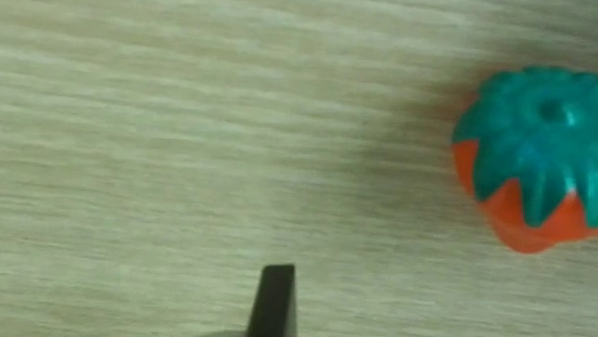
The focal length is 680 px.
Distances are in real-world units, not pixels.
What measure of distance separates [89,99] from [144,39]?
0.073 feet

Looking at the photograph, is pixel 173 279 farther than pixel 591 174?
Yes

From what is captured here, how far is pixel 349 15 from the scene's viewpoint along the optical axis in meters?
0.17

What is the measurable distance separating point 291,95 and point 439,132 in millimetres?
41

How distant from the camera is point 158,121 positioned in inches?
7.23

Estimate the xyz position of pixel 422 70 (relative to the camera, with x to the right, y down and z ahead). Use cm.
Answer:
(3.2, -2.5, 17.6)

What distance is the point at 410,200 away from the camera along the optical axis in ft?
0.63

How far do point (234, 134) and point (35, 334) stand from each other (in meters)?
0.09

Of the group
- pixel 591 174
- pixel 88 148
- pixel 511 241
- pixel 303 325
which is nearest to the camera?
pixel 591 174

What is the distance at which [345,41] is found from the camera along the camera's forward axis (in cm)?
17.3

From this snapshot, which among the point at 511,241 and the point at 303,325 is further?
the point at 303,325

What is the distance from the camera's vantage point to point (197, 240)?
0.655 feet

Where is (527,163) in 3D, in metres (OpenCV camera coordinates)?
(0.050, -0.001, 0.146)

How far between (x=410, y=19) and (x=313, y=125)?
3.7 centimetres

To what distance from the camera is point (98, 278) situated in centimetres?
20.6

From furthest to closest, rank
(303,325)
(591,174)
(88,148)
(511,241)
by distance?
(303,325) → (88,148) → (511,241) → (591,174)

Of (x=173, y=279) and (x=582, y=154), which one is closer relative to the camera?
(x=582, y=154)

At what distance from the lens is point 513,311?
209mm

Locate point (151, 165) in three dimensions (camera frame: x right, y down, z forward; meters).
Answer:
(-0.040, -0.001, 0.189)

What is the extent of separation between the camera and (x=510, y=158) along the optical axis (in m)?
0.15

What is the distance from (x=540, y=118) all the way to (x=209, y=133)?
0.09 m

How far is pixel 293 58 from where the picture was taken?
175 mm

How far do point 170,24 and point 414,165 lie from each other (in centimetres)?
7.4
